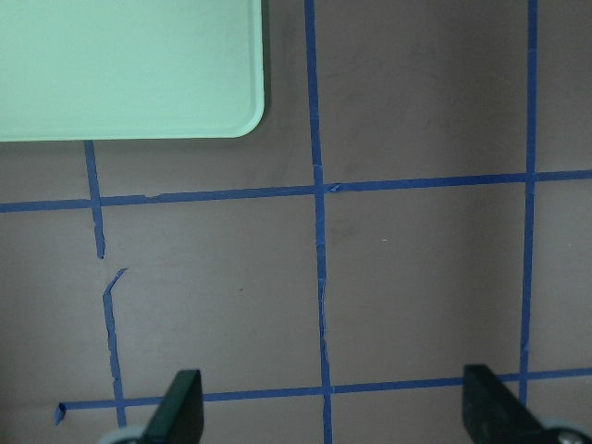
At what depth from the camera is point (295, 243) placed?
1.597ft

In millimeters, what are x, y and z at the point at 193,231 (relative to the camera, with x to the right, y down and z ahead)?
(-116, 9, 480)

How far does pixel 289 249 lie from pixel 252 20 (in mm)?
245

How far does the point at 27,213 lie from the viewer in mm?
470

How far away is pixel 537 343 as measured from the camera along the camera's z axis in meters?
0.518

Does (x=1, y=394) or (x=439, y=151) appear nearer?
(x=439, y=151)

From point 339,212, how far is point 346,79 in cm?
14.4

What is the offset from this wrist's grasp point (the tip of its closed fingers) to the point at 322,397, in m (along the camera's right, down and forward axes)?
(0.018, 0.153, 0.360)

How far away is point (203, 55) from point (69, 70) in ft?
0.459

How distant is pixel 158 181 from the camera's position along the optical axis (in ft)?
1.539

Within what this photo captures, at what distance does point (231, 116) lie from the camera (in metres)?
0.458

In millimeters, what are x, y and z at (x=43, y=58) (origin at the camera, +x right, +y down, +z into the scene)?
(-262, -170, 441)

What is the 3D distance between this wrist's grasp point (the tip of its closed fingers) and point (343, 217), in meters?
0.332

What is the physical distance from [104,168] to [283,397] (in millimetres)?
335

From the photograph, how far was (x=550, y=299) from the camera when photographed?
0.509 m

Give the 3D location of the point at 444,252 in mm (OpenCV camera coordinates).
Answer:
(170, 33, 494)

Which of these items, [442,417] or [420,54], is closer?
[420,54]

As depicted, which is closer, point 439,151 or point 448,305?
point 439,151

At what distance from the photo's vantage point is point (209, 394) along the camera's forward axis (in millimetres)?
515

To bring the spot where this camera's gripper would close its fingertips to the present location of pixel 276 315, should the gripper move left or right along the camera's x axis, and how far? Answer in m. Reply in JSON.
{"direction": "left", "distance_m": 0.037}

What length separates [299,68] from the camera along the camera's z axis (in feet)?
1.490

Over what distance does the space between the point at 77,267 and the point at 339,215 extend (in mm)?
300

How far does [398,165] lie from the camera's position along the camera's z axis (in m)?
0.475

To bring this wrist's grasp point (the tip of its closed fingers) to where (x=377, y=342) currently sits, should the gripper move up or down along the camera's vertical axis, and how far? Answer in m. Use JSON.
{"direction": "down", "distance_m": 0.084}

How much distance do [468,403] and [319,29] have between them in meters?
0.405
